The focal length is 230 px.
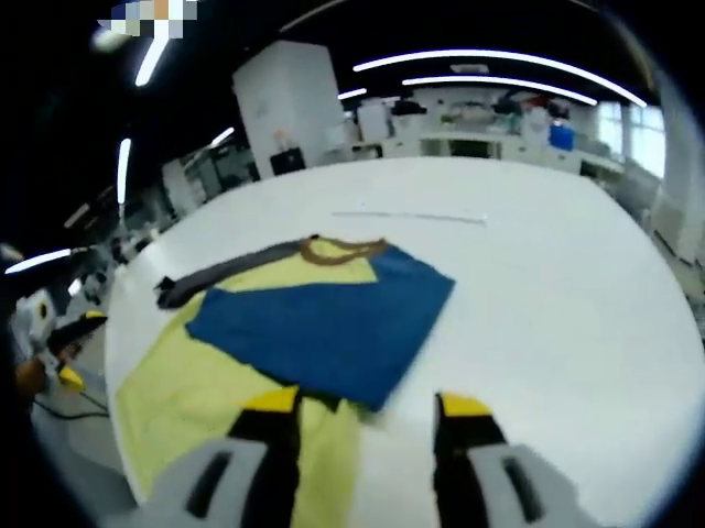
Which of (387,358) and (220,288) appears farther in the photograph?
(220,288)

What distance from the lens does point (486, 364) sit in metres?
0.15

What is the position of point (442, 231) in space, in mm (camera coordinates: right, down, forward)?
(118, -80, 321)

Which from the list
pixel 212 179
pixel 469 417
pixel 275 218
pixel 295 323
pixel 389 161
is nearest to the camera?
pixel 469 417

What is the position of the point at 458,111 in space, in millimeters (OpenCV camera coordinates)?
(2298, -4152, 3983)

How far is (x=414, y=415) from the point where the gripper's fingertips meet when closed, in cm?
4.3

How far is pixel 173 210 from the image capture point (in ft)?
12.76

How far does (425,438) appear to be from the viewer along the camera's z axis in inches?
4.80

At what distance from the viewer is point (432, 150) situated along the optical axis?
216.1 centimetres

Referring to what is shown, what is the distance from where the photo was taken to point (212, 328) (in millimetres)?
242

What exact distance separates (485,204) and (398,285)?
28.8cm

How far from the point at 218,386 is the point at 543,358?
292 mm

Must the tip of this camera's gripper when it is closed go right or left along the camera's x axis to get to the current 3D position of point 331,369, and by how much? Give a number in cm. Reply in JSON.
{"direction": "left", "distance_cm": 3.6}

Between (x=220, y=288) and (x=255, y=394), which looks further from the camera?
(x=220, y=288)

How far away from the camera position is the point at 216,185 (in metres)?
4.63

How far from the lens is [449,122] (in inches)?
151.17

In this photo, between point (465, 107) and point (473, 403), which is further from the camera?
point (465, 107)

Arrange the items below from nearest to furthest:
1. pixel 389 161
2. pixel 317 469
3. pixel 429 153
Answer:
pixel 317 469 < pixel 389 161 < pixel 429 153

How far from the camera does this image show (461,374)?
0.501 ft

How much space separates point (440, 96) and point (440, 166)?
20.009ft

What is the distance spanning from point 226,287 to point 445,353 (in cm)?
31.4

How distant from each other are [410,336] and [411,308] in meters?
0.03

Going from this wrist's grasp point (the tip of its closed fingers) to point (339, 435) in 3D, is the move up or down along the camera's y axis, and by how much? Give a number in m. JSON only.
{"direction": "down", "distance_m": 0.045}

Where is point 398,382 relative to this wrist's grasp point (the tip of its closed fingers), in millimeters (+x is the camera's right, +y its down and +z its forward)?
(14, 13, 23)

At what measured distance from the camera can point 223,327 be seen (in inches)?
9.43

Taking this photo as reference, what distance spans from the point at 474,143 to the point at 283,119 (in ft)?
8.13

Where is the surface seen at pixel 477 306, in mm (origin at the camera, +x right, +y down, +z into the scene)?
(109, 20, 200)
